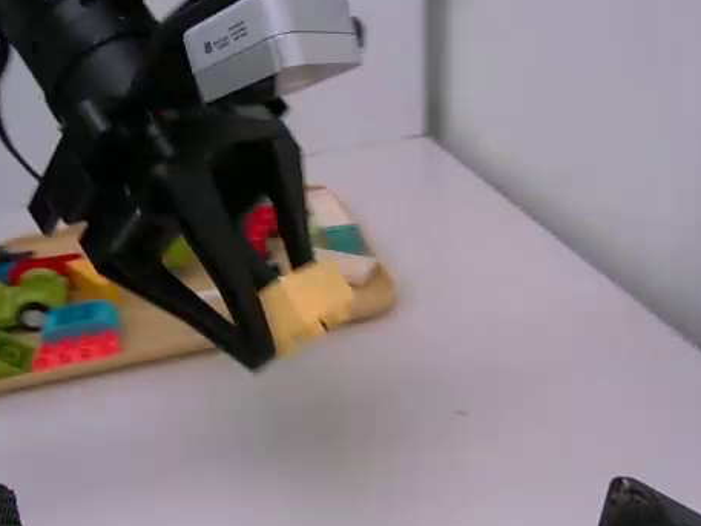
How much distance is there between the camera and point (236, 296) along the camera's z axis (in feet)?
0.678

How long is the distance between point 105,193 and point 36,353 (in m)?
0.297

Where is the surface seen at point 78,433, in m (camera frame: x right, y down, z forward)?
(-0.184, 0.115, 0.389)

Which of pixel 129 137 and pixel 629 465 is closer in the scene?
pixel 129 137

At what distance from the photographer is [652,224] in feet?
1.630

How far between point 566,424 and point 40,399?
1.195ft

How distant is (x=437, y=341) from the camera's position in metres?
0.457

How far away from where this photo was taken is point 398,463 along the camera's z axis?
0.356m

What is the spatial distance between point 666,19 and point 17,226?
682mm

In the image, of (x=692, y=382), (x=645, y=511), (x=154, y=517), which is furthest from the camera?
(x=692, y=382)

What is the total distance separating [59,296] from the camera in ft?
1.637

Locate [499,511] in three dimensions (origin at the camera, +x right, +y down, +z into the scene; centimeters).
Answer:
(8.0, 13.4, 32.4)

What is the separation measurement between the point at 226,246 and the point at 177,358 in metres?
0.277

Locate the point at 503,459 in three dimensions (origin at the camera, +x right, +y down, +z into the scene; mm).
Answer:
(90, 116, 356)

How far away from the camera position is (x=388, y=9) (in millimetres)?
765

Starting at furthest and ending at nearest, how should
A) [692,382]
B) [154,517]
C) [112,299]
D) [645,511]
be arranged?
[112,299], [692,382], [154,517], [645,511]

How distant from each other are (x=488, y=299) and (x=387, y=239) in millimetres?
137

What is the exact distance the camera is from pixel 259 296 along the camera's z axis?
21.9 cm

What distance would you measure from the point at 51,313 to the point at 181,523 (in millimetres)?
239

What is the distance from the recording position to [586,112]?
1.816ft

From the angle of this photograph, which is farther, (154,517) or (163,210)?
(154,517)

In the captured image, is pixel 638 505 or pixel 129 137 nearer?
pixel 638 505

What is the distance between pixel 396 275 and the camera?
54.2 centimetres
